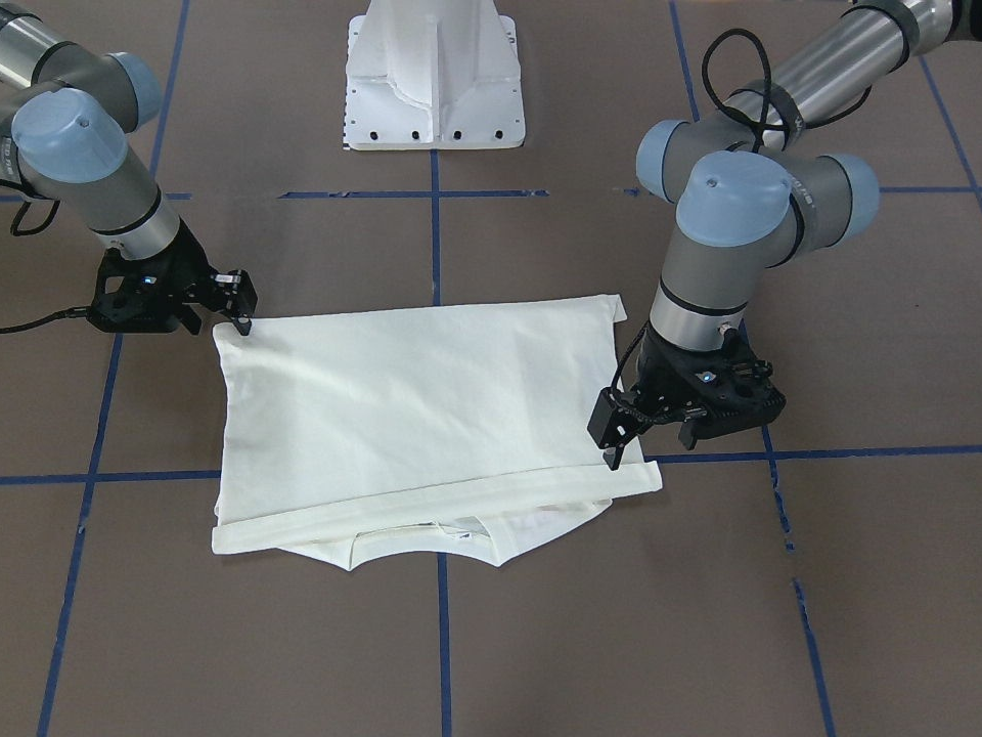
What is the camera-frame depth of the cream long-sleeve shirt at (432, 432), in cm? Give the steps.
Physical span ≈ 31.2 cm
Edges: (424, 306), (439, 559)
Span in pixels = √((439 - 424)² + (559 - 306)²) = 253 px
Focal length ≈ 710 px
Distance from the camera = focal length · physical span / span in pixels = 710 · 31.2 / 253 = 87.6 cm
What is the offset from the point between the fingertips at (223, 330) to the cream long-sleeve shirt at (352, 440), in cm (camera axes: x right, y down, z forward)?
16.7, 13.2, -4.2
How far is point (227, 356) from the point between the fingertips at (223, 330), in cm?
3.9
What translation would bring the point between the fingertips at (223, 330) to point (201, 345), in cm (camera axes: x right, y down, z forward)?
-3.3, 1.8, 1.2
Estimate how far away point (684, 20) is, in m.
1.174
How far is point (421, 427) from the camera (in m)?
0.847
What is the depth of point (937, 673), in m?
0.760
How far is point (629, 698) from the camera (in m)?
0.737
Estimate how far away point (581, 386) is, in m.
0.865
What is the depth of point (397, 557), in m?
0.787
